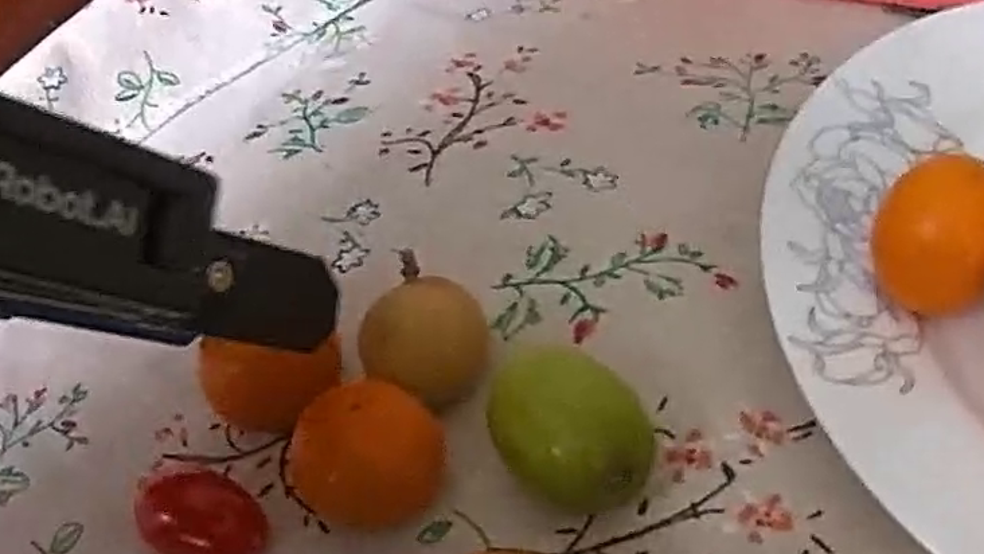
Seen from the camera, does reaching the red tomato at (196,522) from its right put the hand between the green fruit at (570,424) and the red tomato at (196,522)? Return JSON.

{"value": "yes"}

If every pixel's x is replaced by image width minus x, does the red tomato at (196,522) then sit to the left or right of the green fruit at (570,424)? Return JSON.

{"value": "right"}

